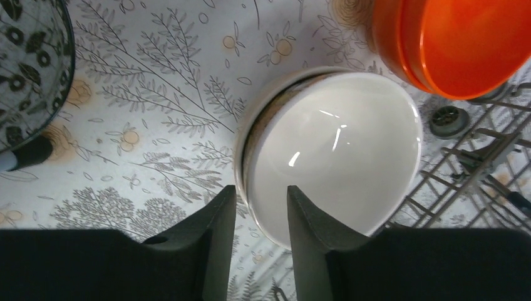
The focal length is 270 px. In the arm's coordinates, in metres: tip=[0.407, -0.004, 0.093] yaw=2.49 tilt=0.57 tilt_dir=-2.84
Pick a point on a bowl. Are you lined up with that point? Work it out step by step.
Bowl: at (332, 138)
Going straight down, the gripper lands at: (229, 138)
Gap right in the image: about 0.071 m
Gap up in the image: about 0.005 m
Image right, in the arm's axes = (cos(yaw), sin(yaw)) = (cos(2.49), sin(2.49)) = (-0.795, 0.606)
Image up, in the arm's axes = (-sin(yaw), cos(yaw)) = (-0.606, -0.795)
Move = gap right * image right + gap up * image up = 0.071 * (-0.795, 0.606) + 0.005 * (-0.606, -0.795) = (-0.059, 0.039) m
Goal = tip + move = (0.407, -0.004) + (-0.059, 0.039) = (0.348, 0.035) m
Distance to move = sqrt((-0.059)^2 + 0.039^2) = 0.071 m
Lined up (within 0.02 m)? 0.071 >= 0.02, so no
